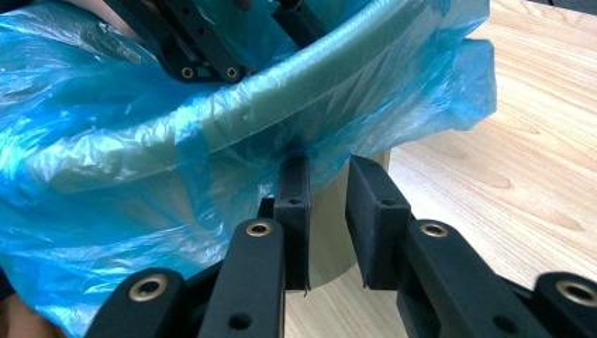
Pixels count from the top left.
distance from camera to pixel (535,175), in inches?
9.7 inches from the camera.
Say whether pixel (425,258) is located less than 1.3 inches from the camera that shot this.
No
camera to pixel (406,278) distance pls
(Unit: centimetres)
It's 7.1 centimetres away.
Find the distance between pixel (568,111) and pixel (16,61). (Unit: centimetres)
The distance is about 41.8 centimetres.
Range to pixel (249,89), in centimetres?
7.9 centimetres or so.
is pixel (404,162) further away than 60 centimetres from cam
No
